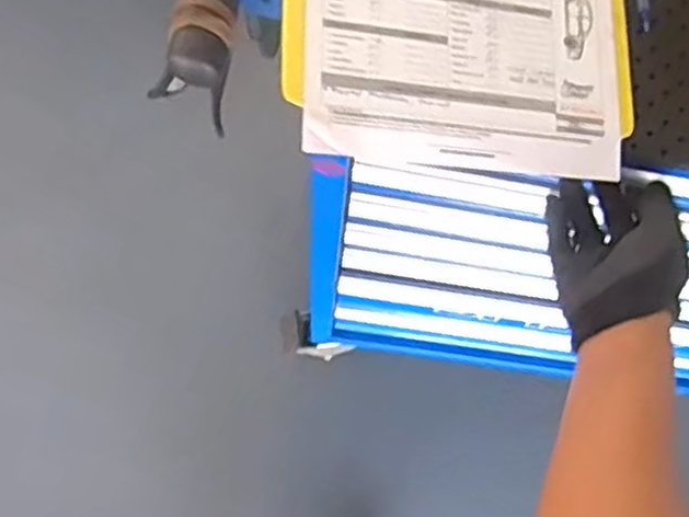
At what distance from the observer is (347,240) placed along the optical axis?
81.8 centimetres

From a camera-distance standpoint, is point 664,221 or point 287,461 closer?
point 664,221

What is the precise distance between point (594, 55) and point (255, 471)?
1.112 metres

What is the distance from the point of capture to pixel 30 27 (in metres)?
1.539

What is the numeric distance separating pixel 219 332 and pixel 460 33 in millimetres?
1074

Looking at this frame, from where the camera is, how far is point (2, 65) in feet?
5.091

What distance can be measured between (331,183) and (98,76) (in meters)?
0.990

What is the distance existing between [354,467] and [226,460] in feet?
0.794

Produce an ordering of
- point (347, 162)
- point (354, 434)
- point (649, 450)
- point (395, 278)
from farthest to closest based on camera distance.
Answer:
point (354, 434) > point (395, 278) > point (347, 162) > point (649, 450)

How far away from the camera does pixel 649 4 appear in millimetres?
554

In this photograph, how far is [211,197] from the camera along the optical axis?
1.518m

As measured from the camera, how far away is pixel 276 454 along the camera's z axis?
145.4 cm

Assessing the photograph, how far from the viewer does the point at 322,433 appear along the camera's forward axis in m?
1.438

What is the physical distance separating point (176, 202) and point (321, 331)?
0.471 metres

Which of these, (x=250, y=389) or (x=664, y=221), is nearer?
(x=664, y=221)

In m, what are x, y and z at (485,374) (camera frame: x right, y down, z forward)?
(0.248, 0.203, 1.353)

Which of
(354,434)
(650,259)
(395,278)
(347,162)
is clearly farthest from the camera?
(354,434)

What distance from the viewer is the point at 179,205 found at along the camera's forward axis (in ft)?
5.046

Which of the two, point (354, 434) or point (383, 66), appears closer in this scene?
point (383, 66)

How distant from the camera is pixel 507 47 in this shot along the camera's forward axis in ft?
1.738

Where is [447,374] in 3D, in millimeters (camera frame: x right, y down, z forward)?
(183, 206, 1379)

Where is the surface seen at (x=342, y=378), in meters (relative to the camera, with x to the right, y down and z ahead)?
(-0.002, 0.219, 1.436)

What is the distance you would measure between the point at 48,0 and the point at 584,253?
124.2 centimetres
